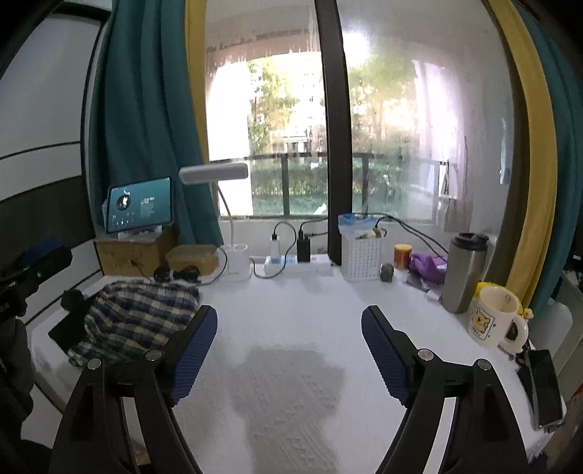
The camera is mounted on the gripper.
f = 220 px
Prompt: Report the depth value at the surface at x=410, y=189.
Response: 0.778 m

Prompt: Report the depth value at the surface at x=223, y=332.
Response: 0.412 m

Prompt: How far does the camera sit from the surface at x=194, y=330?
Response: 0.089 m

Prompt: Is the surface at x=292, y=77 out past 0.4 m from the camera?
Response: Yes

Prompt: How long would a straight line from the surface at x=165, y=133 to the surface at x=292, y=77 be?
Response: 0.496 m

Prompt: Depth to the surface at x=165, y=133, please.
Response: 0.607 m

